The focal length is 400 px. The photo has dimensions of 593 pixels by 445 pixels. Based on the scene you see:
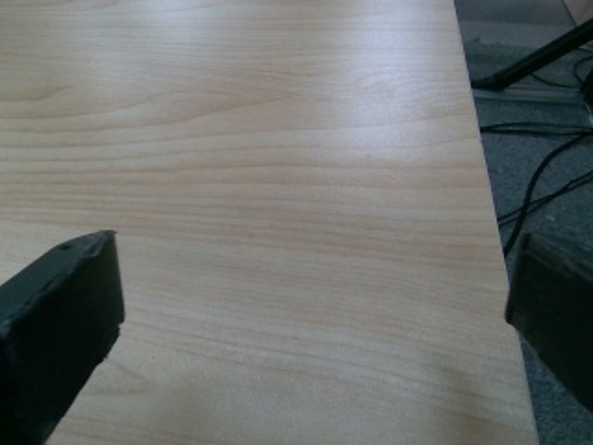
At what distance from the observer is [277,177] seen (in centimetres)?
15.7

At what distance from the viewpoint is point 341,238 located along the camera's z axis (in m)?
0.138

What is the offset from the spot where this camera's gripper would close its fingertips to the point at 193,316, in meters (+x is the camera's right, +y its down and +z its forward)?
(-0.036, 0.022, 0.008)

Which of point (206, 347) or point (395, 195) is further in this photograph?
point (395, 195)

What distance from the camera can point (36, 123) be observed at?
181 mm

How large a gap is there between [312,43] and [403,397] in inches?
7.26

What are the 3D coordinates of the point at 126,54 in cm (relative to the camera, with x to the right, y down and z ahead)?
(-9.4, -9.3, 21.8)

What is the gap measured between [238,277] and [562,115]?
4.508ft

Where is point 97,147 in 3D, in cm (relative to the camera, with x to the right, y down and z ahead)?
(-8.6, -3.2, 17.0)

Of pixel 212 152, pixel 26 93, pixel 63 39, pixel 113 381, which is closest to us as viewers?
pixel 113 381

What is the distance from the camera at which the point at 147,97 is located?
0.192 m

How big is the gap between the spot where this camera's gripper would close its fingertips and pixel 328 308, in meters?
0.022

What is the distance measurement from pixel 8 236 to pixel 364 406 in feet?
0.438

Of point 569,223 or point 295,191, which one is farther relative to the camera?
point 569,223

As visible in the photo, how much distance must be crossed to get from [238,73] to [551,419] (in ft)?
2.655

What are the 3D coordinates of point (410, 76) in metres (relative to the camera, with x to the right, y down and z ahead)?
(0.056, -0.071, 0.198)

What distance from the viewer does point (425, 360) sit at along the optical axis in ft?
0.368

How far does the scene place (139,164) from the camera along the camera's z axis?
163 mm

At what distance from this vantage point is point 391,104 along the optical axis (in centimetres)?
18.5

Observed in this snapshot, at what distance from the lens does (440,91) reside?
0.623 ft

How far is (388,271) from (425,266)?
12 millimetres

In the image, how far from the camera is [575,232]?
949mm

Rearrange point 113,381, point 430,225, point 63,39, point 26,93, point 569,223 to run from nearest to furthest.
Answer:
point 113,381
point 430,225
point 26,93
point 63,39
point 569,223

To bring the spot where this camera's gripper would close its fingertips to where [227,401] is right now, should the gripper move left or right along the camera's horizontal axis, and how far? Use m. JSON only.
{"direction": "left", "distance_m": 0.023}

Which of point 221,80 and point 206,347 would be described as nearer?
point 206,347

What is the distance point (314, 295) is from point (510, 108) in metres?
1.326

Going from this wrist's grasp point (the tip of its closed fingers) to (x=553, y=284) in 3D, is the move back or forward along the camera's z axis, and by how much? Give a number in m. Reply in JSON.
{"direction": "back", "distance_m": 0.037}
